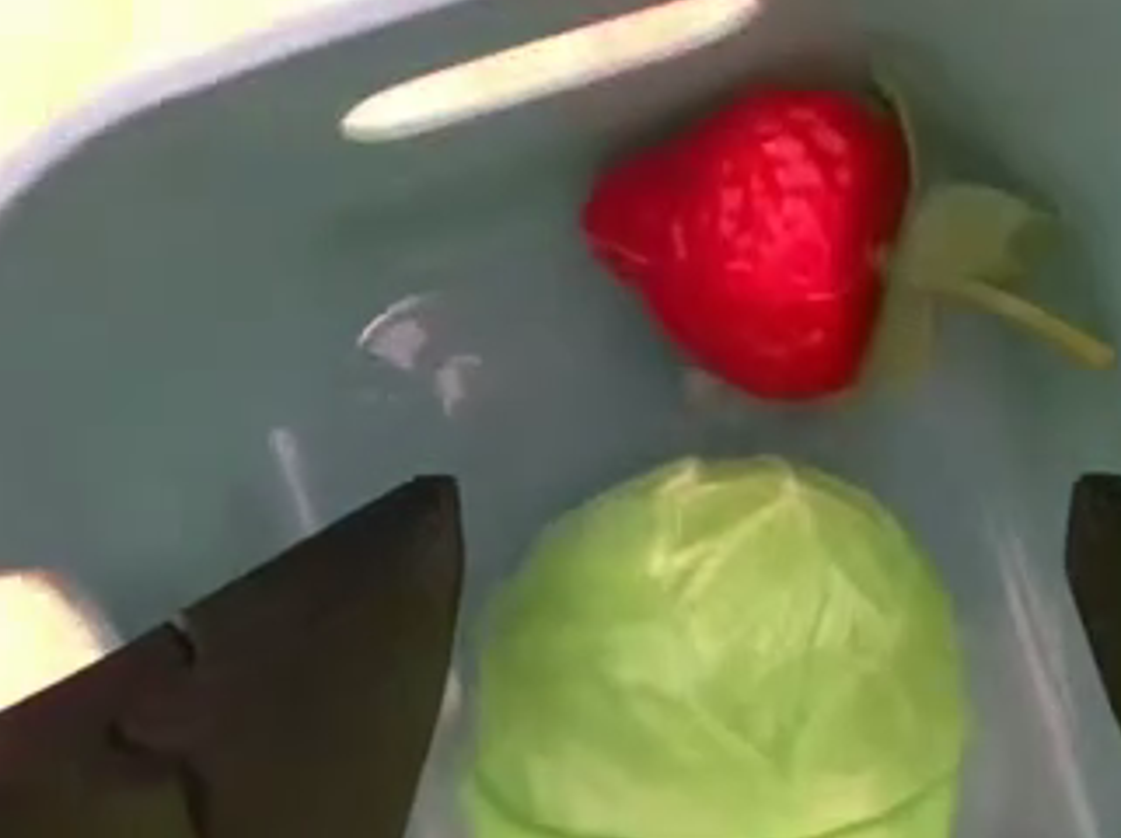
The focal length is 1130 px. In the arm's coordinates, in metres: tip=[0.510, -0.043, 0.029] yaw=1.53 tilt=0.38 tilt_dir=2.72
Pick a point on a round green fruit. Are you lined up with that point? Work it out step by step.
Round green fruit: at (717, 661)
Going straight down, the gripper lands at: (777, 536)
Error right in the image ≈ -0.009 m
Error up in the image ≈ -0.007 m
Image right, in the arm's axes = (cos(yaw), sin(yaw)) = (cos(1.53), sin(1.53)) = (0.041, 0.999)
Image up, in the arm's axes = (-sin(yaw), cos(yaw)) = (-0.999, 0.041)
Move = error right × image right + error up × image up = -0.009 × (0.041, 0.999) + (-0.007) × (-0.999, 0.041) = (0.007, -0.009) m
New position = tip + move = (0.510, -0.043) + (0.007, -0.009) = (0.517, -0.052) m
Length of the move = √(0.007² + (-0.009)²) = 0.011 m
Lined up (within 0.02 m)? 0.011 < 0.02, so yes
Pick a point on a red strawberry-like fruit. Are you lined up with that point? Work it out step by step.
Red strawberry-like fruit: at (752, 239)
Going straight down, the gripper lands at: (777, 536)
Error right in the image ≈ -0.002 m
Error up in the image ≈ 0.029 m
Image right, in the arm's axes = (cos(yaw), sin(yaw)) = (cos(1.53), sin(1.53)) = (0.041, 0.999)
Image up, in the arm's axes = (-sin(yaw), cos(yaw)) = (-0.999, 0.041)
Move = error right × image right + error up × image up = -0.002 × (0.041, 0.999) + 0.029 × (-0.999, 0.041) = (-0.029, -0.001) m
New position = tip + move = (0.510, -0.043) + (-0.029, -0.001) = (0.481, -0.044) m
Length of the move = √((-0.029)² + (-0.001)²) = 0.029 m
Lined up (within 0.02 m)? 0.029 ≥ 0.02, so no
